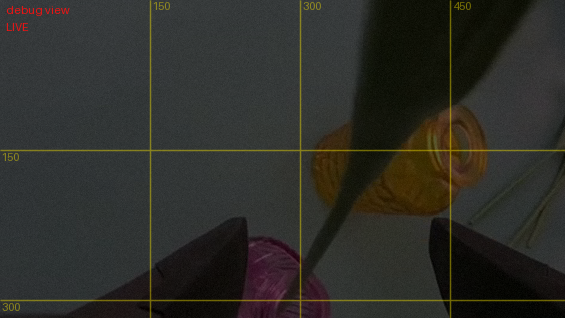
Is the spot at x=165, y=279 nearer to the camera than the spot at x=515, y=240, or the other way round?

spot at x=165, y=279

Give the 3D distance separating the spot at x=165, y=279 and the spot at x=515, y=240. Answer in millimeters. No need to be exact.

398

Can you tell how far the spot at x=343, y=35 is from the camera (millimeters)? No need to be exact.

310

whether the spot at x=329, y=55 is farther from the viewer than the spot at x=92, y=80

yes

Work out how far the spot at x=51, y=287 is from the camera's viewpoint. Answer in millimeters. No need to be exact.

191

